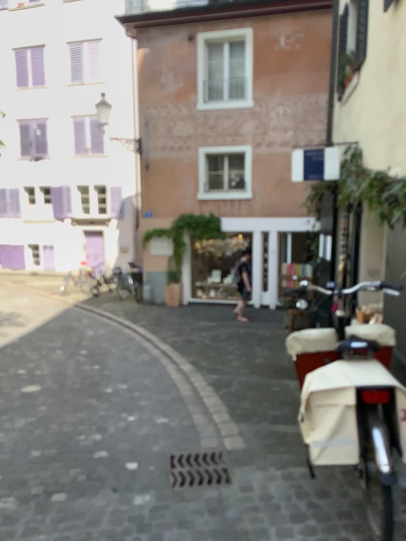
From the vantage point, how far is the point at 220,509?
234 centimetres

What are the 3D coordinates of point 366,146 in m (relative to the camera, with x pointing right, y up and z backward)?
(1.73, 1.32, -4.72)

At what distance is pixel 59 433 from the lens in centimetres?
344

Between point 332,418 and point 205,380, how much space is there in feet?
9.89

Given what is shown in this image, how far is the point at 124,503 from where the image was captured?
96.1 inches

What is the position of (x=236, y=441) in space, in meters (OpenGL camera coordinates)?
(0.24, -1.24, -3.16)

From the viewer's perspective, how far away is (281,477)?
2.62 metres

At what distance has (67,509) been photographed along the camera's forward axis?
2.39 metres

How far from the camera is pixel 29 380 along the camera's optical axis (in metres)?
4.93

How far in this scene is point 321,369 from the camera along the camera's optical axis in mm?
2074

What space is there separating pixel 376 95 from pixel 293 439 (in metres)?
3.40

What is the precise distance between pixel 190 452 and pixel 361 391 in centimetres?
160

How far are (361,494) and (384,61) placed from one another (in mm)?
3754

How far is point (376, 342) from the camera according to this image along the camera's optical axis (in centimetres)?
206

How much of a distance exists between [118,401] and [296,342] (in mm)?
2018

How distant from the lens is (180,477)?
270cm

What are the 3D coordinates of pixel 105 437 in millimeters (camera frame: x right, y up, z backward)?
(-742, -1275, -3334)
